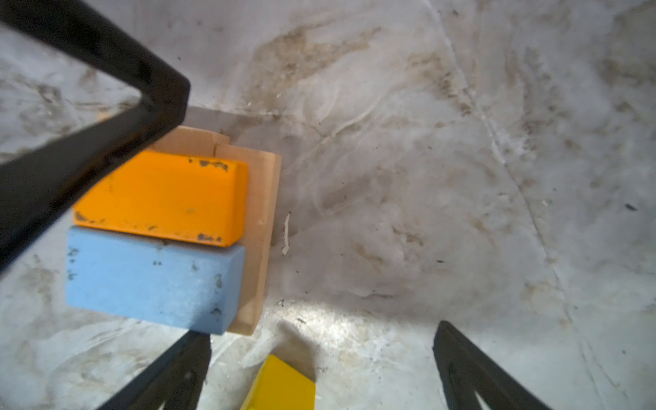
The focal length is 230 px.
To reach the orange block at x=160, y=194 from the image centre, should the gripper move towards or away from the image's left edge?
Towards.

Which of right or left would make the claim 'the blue block at x=152, y=280 isn't on the gripper's ___' a lie, judging by the camera view?
Left.

Treating the image as a 2D array with row 0 at the bottom, is the orange block at x=160, y=194 in a lower-numbered row than the blue block at x=152, y=280?
No.

After a 90-degree clockwise rotation of the image, is the orange block at x=160, y=194 positioned below or above the yellow block at x=282, y=385?
Above.

If the yellow block at x=282, y=385 drifted to the right in the image, would it gain clearance from the blue block at x=152, y=280?
Yes.

